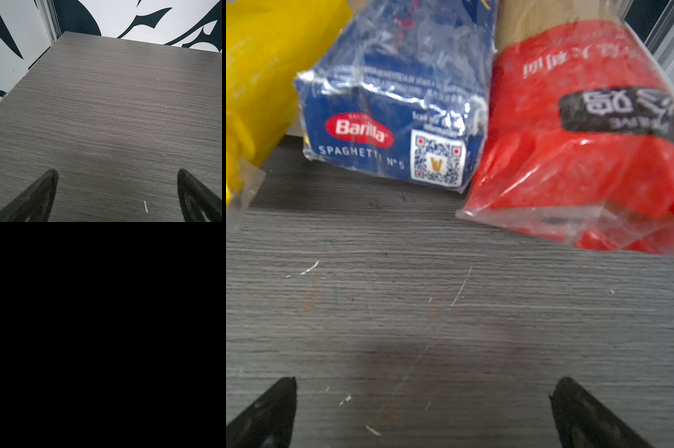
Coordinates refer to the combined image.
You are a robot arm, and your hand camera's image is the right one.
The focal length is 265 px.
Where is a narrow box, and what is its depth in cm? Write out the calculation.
Position in the image: (393, 122)
Endpoints: (294, 80), (488, 96)
Size in the image = sqrt((488 - 294)**2 + (96 - 80)**2) = 195 px
Real size ~ 6.4 cm
Distance = focal length * real size / size in the image = 265 * 6.4 / 195 = 8.7 cm
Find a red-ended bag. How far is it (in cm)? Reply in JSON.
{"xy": [586, 156], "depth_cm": 7.6}
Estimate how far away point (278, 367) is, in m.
0.131
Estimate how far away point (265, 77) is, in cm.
10.8
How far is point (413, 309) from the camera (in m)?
0.151
